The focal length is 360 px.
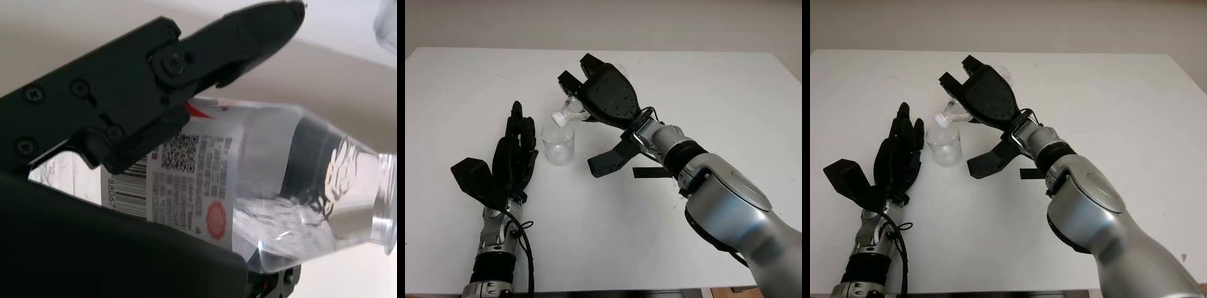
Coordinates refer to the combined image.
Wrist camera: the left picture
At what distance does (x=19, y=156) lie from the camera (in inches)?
2.74

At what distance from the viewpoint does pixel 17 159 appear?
0.070 metres

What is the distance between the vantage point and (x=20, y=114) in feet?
0.234

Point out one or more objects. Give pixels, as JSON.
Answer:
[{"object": "capped water bottle", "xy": [290, 188]}]

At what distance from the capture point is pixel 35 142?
71 mm
